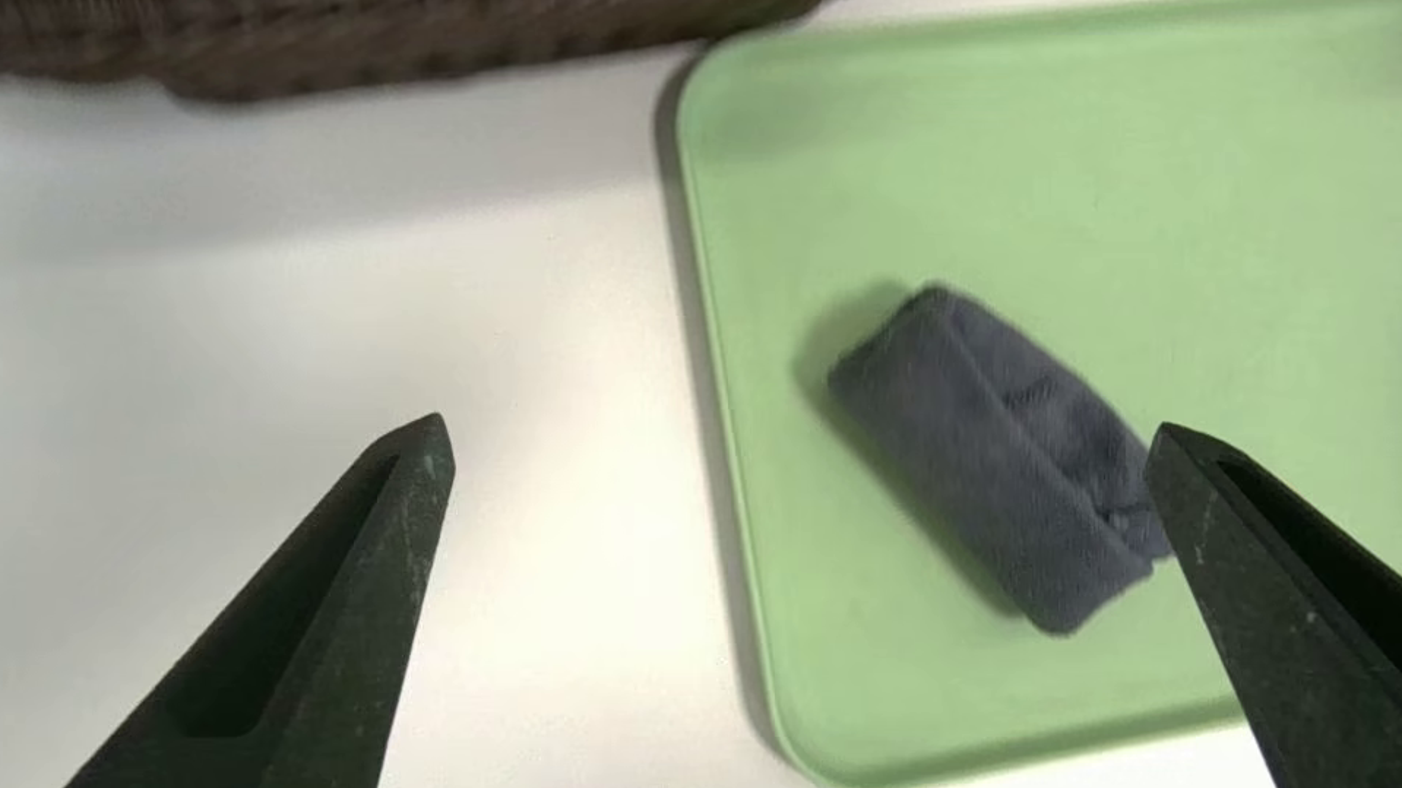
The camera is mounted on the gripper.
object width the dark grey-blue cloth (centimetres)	6.2
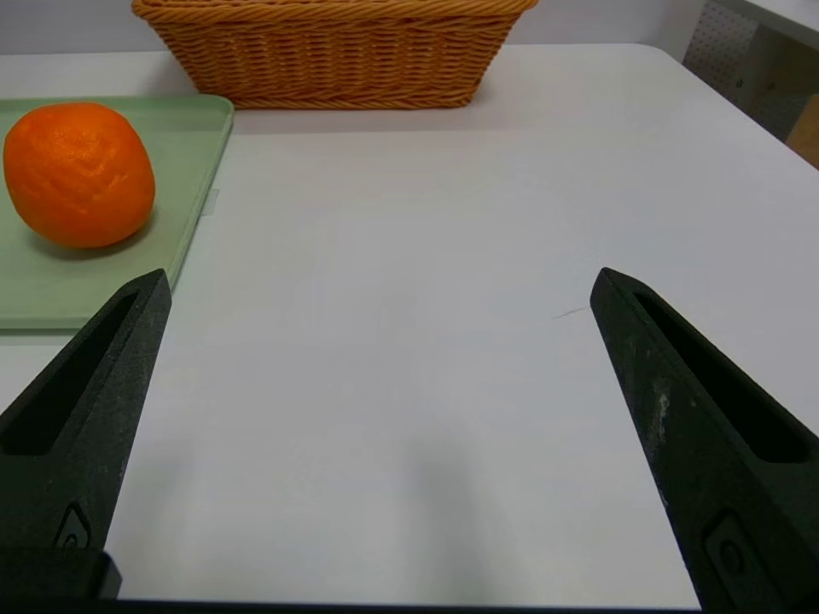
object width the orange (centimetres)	6.9
